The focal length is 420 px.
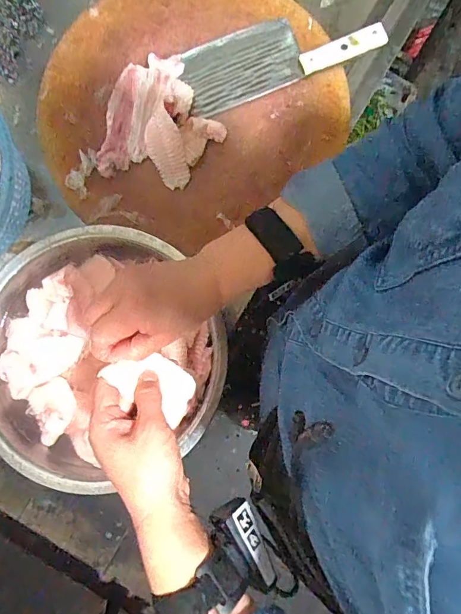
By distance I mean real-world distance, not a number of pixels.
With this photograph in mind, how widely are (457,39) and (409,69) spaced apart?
0.550ft

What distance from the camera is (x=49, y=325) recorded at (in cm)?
51.2

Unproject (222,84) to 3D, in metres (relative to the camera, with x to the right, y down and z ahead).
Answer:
(-0.011, -0.302, 0.574)

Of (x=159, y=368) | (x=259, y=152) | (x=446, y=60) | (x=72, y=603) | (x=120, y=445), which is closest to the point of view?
(x=120, y=445)

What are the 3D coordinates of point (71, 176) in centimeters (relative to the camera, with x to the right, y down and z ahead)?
(-21.0, -17.3, 56.1)

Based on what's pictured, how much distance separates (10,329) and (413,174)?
18.46 inches

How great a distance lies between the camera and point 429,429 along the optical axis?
0.17 metres

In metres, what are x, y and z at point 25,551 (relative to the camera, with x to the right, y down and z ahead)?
(-0.534, 0.638, 1.104)

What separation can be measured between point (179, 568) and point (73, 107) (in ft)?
1.84

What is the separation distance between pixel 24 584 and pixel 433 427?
1160 millimetres

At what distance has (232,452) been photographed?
1303 mm

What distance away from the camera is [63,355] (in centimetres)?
51.0

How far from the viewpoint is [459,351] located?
167mm

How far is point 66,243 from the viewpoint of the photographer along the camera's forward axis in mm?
501

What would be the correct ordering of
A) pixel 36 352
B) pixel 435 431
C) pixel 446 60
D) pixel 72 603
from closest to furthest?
pixel 435 431, pixel 36 352, pixel 72 603, pixel 446 60

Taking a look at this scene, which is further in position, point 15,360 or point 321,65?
point 321,65

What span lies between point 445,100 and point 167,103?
36.1cm

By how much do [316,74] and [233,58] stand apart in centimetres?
11.5

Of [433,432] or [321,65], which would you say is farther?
[321,65]

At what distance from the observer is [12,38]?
23.78 inches

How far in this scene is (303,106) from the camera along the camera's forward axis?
57.0 centimetres

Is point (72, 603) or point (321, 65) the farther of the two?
point (72, 603)

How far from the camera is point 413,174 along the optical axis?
312 millimetres
